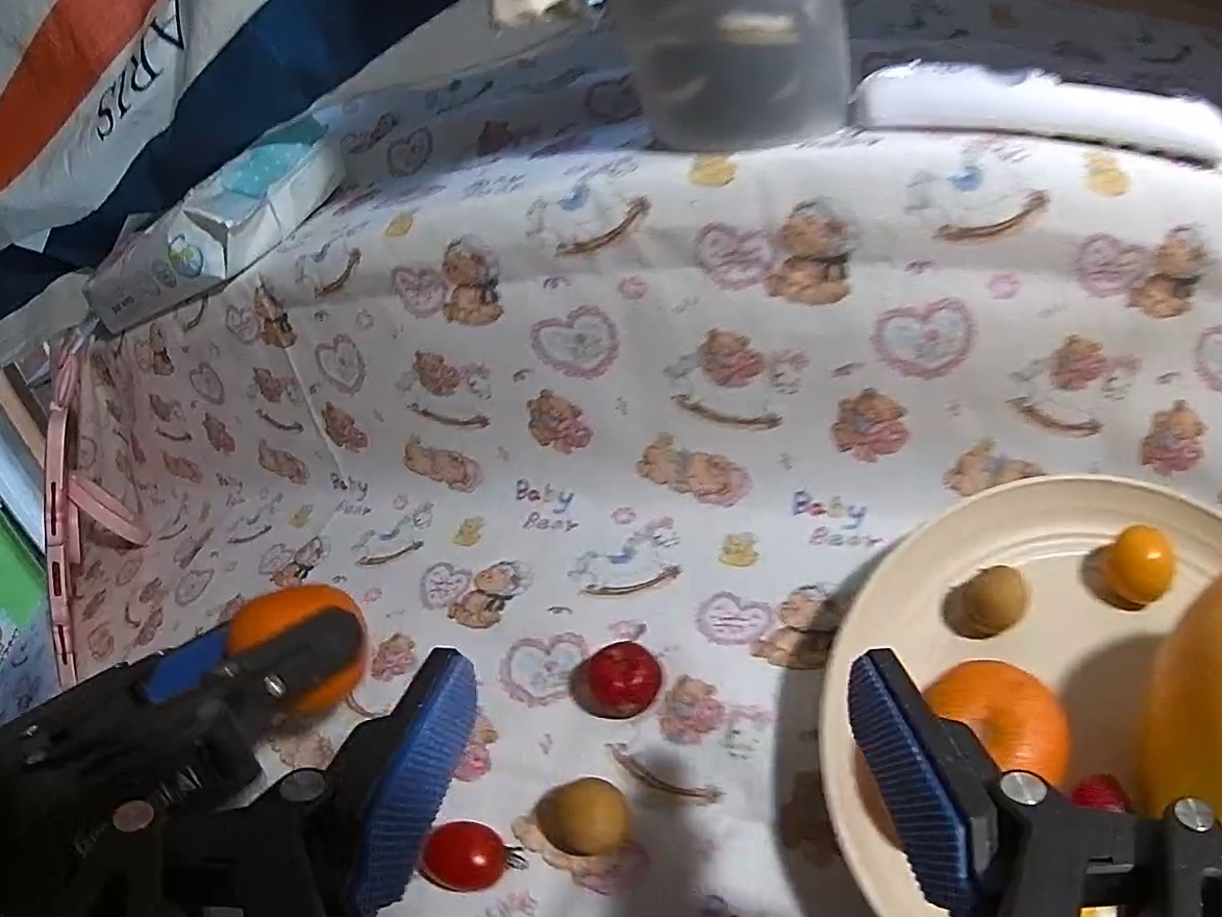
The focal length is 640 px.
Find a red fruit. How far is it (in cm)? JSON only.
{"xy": [624, 677], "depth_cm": 20.8}
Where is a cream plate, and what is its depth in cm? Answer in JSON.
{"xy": [1088, 649], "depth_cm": 18.2}
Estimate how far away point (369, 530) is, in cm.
32.1
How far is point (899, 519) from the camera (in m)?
0.251
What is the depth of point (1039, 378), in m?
0.205
